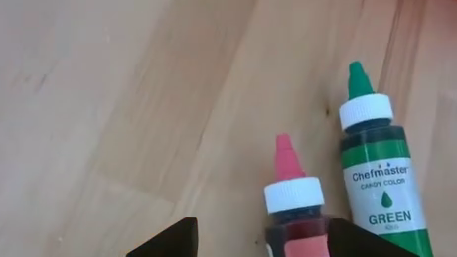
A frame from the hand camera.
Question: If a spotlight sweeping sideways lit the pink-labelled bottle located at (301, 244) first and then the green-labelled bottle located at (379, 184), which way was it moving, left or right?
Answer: right

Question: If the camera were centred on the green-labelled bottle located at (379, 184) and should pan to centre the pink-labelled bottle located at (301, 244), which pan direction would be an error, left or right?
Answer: right

